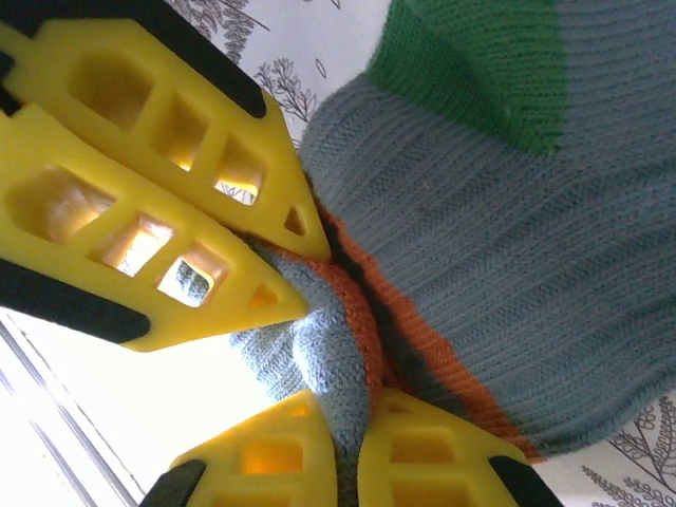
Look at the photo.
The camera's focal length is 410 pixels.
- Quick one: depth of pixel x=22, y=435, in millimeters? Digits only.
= 234
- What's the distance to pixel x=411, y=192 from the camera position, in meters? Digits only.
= 0.077
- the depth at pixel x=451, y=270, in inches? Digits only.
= 3.0
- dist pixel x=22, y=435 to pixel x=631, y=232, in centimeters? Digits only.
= 30.5
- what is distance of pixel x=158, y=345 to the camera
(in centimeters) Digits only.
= 6.8
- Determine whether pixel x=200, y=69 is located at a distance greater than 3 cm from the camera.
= yep
